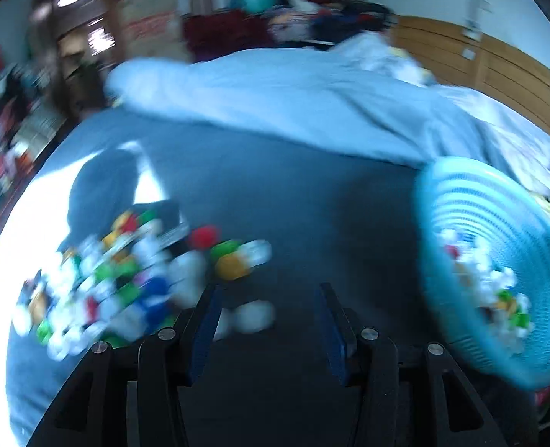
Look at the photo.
The surface at column 360, row 132 sits 48.0 cm from the camera.
The depth offset of the surface at column 85, row 305 relative to the surface at column 239, row 410 is 3.6 cm.
The direct distance between the surface at column 239, row 410 and the surface at column 85, row 305 works out to 20.0 cm.
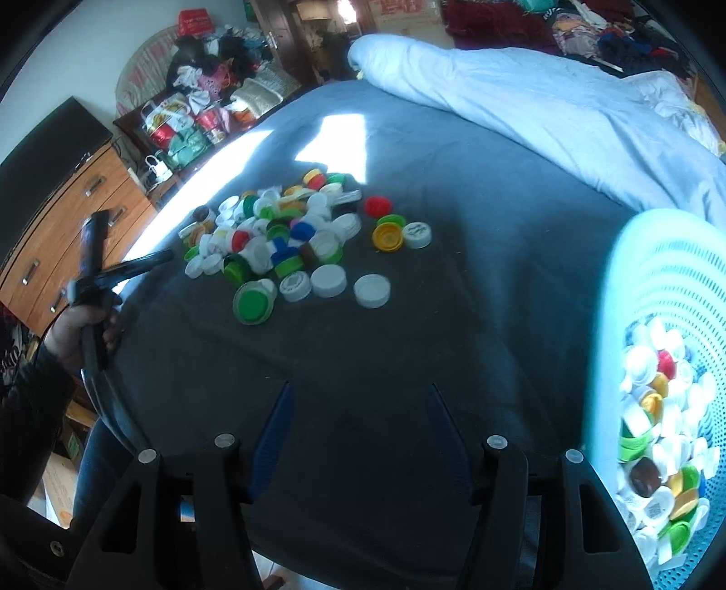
The surface at column 411, row 155 sits 40.1 cm from the camera.
The depth offset of the surface at column 380, row 81 relative to the surface at column 427, row 289 is 43.3 cm.
The direct distance between the surface at column 330, row 517 and the surface at column 391, row 211 works out to 31.1 cm.
